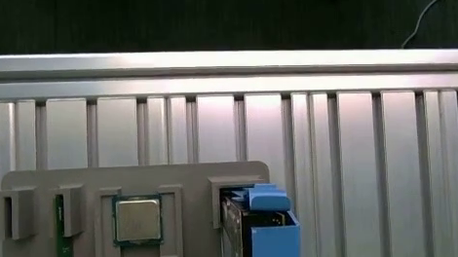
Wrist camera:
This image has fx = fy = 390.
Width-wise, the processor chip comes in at 34 mm.
